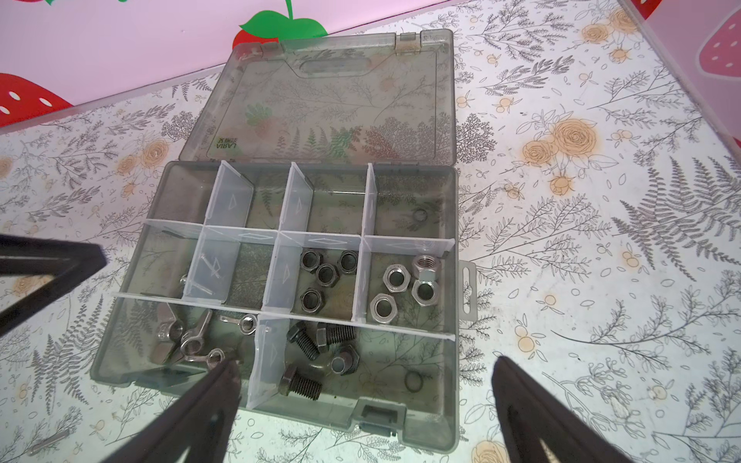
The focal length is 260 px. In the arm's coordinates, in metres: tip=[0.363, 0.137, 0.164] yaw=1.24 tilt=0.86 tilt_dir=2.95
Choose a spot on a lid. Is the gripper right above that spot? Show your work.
Lid: at (345, 100)
Spot straight below the gripper: (392, 355)
Gap right in the image ≈ -0.051 m
Gap up in the image ≈ 0.274 m
Image right, in the arm's axes = (cos(yaw), sin(yaw)) = (cos(1.24), sin(1.24)) = (0.325, 0.946)
Image up, in the arm's axes = (-sin(yaw), cos(yaw)) = (-0.946, 0.325)
Move = gap right * image right + gap up * image up = -0.051 * (0.325, 0.946) + 0.274 * (-0.946, 0.325) = (-0.276, 0.041) m
Goal = tip + move = (0.363, 0.137) + (-0.276, 0.041) = (0.087, 0.178) m
Length of the move = sqrt((-0.276)^2 + 0.041^2) = 0.279 m
Lined up (within 0.02 m)? 0.279 >= 0.02, so no
